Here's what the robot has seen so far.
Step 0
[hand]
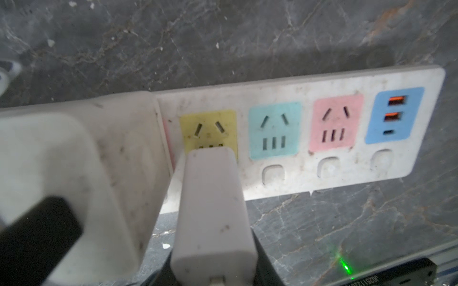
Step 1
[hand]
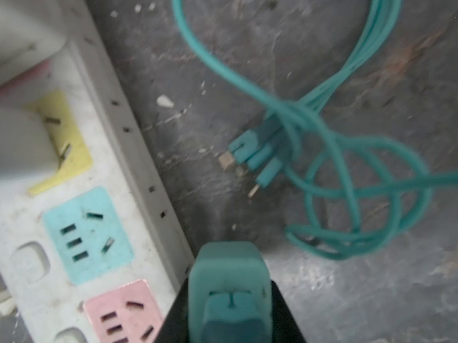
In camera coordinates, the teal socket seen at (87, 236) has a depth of 4 inches.
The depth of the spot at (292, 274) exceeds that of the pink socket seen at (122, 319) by 1 inch.
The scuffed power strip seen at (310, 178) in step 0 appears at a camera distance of 5 inches.
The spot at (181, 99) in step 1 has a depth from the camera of 5 inches.
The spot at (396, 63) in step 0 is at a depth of 5 inches.
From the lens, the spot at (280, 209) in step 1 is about 5 inches away.
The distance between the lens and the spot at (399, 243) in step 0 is 8 inches.
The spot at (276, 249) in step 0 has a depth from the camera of 7 inches.
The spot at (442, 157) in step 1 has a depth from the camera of 4 inches.
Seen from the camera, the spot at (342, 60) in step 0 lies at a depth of 5 inches.
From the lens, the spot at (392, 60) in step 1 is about 4 inches away.
